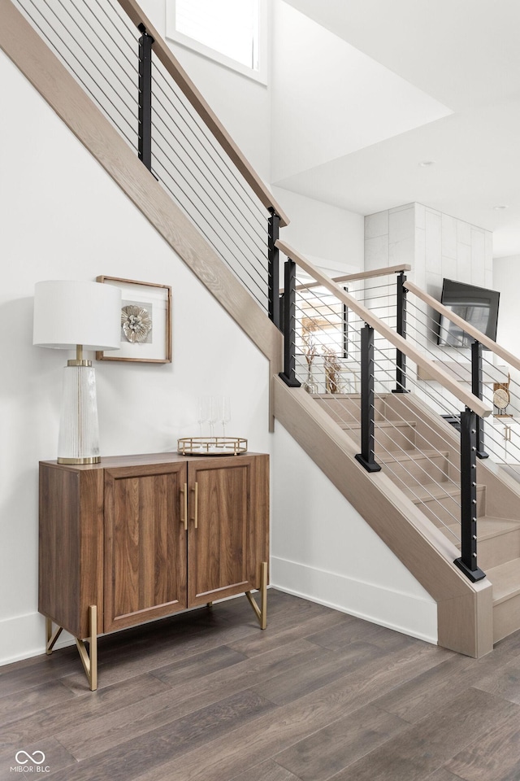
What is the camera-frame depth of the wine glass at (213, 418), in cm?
298.8
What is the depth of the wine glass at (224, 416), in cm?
298.7
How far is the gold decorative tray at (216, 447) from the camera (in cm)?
289.3
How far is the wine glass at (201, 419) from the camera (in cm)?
299.4
